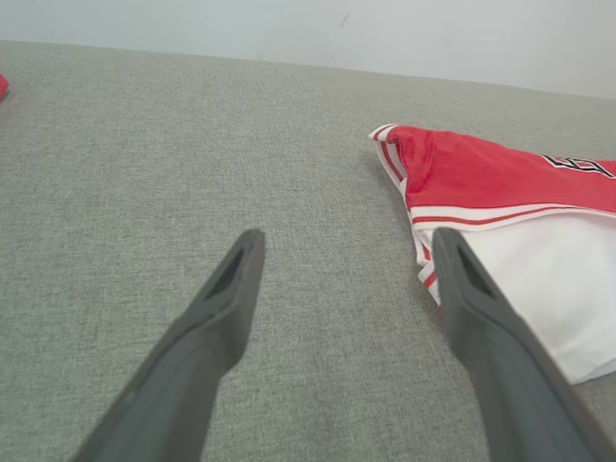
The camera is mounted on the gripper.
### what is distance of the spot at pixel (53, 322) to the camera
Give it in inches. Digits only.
6.9

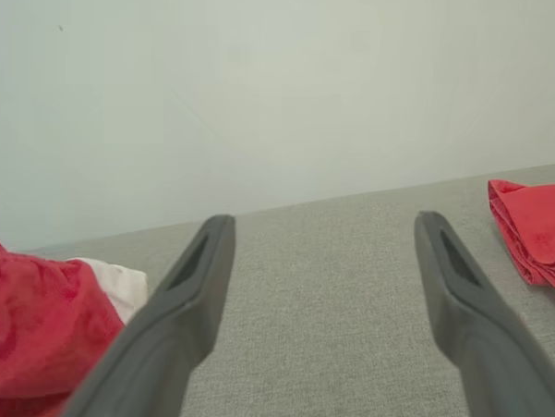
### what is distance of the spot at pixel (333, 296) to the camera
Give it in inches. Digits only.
12.6

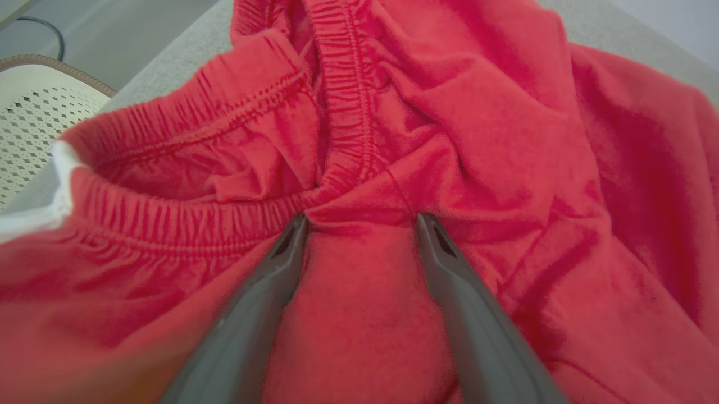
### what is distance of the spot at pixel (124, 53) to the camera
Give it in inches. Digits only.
17.6

